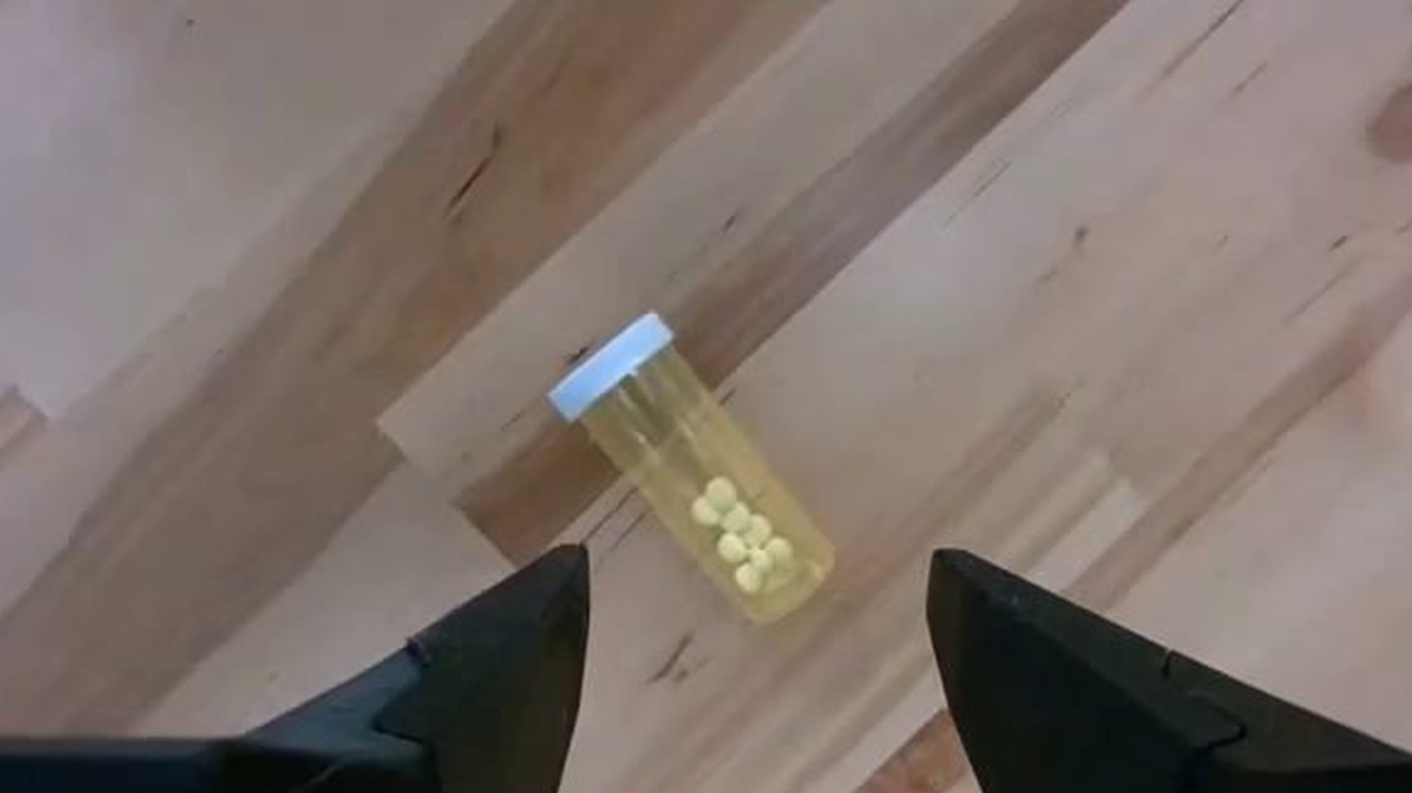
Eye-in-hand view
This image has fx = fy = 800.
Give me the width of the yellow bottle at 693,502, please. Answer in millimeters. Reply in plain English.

The yellow bottle at 693,502 is approximately 25 mm in width.

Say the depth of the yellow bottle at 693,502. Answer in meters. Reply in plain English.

The camera sees the yellow bottle at 693,502 at a depth of 0.169 m.

